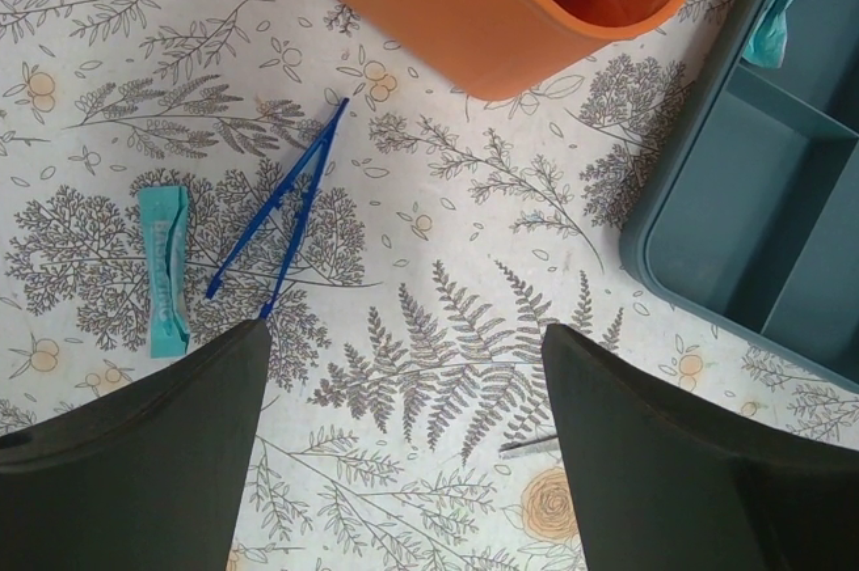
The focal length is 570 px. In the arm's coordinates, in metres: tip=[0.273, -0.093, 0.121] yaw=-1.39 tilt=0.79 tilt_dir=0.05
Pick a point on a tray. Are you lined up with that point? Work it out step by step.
Tray: pixel (796, 233)
Spot straight below the gripper: (378, 281)
Offset right in the picture ≈ 0.202 m
Offset up in the picture ≈ 0.023 m
Picture right, in the arm's axes = (cos(yaw), sin(yaw)) = (cos(-1.39), sin(-1.39)) = (0.180, -0.984)
Picture up, in the arm's axes = (-sin(yaw), cos(yaw)) = (0.984, 0.180)
Move = offset right · picture right + offset up · picture up = 0.202 · (0.180, -0.984) + 0.023 · (0.984, 0.180) = (0.059, -0.195) m
Goal = tip + move = (0.273, -0.093) + (0.059, -0.195) = (0.332, -0.288) m
Distance to move = √(0.059² + (-0.195)²) = 0.204 m
Lined up (within 0.02 m)? 0.204 ≥ 0.02, so no
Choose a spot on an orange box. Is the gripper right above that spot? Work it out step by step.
Orange box: pixel (500, 30)
Spot straight below the gripper: (378, 281)
Offset right in the picture ≈ 0.030 m
Offset up in the picture ≈ 0.085 m
Picture right, in the arm's axes = (cos(yaw), sin(yaw)) = (cos(-1.39), sin(-1.39)) = (0.180, -0.984)
Picture up, in the arm's axes = (-sin(yaw), cos(yaw)) = (0.984, 0.180)
Move = offset right · picture right + offset up · picture up = 0.030 · (0.180, -0.984) + 0.085 · (0.984, 0.180) = (0.089, -0.014) m
Goal = tip + move = (0.273, -0.093) + (0.089, -0.014) = (0.362, -0.107) m
Distance to move = √(0.089² + (-0.014)²) = 0.090 m
Lined up (within 0.02 m)? 0.090 ≥ 0.02, so no
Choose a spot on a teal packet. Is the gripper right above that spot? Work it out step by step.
Teal packet: pixel (164, 201)
Spot straight below the gripper: (378, 281)
Offset right in the picture ≈ -0.094 m
Offset up in the picture ≈ 0.036 m
Picture right, in the arm's axes = (cos(yaw), sin(yaw)) = (cos(-1.39), sin(-1.39)) = (0.180, -0.984)
Picture up, in the arm's axes = (-sin(yaw), cos(yaw)) = (0.984, 0.180)
Move = offset right · picture right + offset up · picture up = -0.094 · (0.180, -0.984) + 0.036 · (0.984, 0.180) = (0.019, 0.099) m
Goal = tip + move = (0.273, -0.093) + (0.019, 0.099) = (0.292, 0.006) m
Distance to move = √(0.019² + 0.099²) = 0.101 m
Lined up (within 0.02 m)? 0.101 ≥ 0.02, so no
